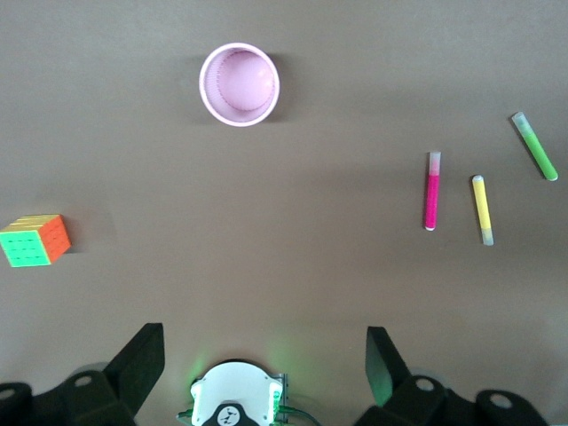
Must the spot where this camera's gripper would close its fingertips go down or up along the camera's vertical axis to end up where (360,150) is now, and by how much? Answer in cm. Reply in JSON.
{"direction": "up", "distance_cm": 16.3}

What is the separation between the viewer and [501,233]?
0.590 metres

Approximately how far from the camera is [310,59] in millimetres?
468

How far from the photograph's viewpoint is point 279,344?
677 millimetres

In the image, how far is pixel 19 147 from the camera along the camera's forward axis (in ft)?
1.652

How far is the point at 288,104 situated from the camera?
1.609ft

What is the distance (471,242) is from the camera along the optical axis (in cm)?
59.6

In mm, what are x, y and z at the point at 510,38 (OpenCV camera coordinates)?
(305, -242, 464)

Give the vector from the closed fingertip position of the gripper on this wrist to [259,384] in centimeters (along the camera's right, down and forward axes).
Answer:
(-4.3, 27.2, 51.7)

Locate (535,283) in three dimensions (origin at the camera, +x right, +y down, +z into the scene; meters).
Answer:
(0.465, 0.124, 0.635)

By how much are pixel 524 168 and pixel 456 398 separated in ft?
1.837

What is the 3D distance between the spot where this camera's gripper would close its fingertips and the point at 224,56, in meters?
0.374

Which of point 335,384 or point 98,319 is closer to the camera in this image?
point 98,319

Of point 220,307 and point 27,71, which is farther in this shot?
point 220,307

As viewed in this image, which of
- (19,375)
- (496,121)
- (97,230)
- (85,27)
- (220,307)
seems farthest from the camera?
(19,375)

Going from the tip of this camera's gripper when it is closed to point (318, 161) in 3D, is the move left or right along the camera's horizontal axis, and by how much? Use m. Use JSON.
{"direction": "right", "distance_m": 0.059}

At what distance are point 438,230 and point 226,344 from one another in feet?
1.474

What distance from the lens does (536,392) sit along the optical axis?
0.758 m

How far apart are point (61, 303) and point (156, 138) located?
1.207 ft

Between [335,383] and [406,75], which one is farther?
[335,383]

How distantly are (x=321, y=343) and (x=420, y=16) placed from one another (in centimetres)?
57.2

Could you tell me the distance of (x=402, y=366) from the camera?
0.387 ft

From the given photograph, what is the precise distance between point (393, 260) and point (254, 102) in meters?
0.355

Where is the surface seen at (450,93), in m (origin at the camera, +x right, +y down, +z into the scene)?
(0.236, -0.178, 0.492)

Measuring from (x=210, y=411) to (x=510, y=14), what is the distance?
2.633 ft

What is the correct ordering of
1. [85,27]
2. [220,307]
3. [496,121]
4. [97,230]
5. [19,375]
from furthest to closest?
[19,375] → [220,307] → [97,230] → [496,121] → [85,27]

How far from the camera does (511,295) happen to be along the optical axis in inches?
25.41
